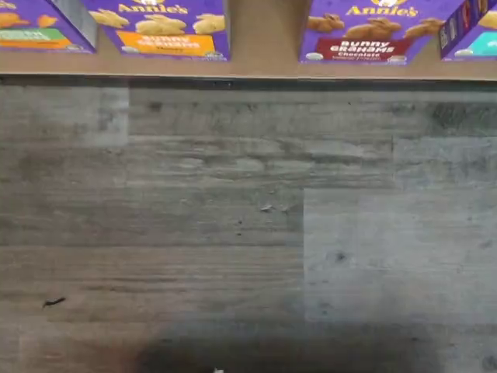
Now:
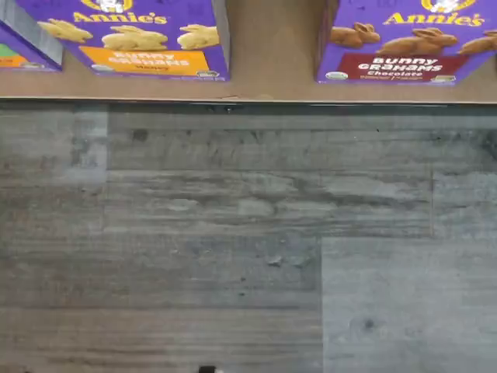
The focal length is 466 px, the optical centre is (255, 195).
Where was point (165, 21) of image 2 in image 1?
[186, 11]
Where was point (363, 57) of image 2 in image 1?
[333, 40]
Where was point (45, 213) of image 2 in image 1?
[78, 169]
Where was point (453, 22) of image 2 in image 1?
[396, 13]
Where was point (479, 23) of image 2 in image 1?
[414, 14]
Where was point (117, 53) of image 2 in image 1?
[145, 36]
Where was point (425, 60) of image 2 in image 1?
[380, 43]
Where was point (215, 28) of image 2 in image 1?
[223, 16]
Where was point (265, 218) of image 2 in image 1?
[258, 174]
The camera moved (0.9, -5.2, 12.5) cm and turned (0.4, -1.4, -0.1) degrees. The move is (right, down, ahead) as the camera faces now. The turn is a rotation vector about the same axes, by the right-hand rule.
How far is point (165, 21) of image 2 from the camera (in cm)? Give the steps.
In image 1: (186, 11)
Lens distortion: small
Without the rotation = (186, 11) rotated by (-0.4, 1.4, 0.1) degrees = (198, 15)
Disparity in x = 198 - 165 = 33 px
Pixels from centre = 198 - 255 = -57 px
Depth = (focal length · move right - pixels from centre · move ahead) / disparity = (466 · 0.9 - (-57) · 12.5) / 33 = (419.4 - (-712.5)) / 33 = 1131.9 / 33 = 34.3 cm
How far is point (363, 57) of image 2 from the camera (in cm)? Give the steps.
In image 1: (333, 40)
Lens distortion: small
Without the rotation = (333, 40) rotated by (-0.4, 1.4, 0.1) degrees = (345, 43)
Disparity in x = 345 - 363 = -18 px
Pixels from centre = 345 - 255 = 90 px
Depth = (focal length · move right - pixels from centre · move ahead) / disparity = (466 · 0.9 - 90 · 12.5) / (-18) = (419.4 - 1125) / (-18) = -705.6 / (-18) = 39.2 cm
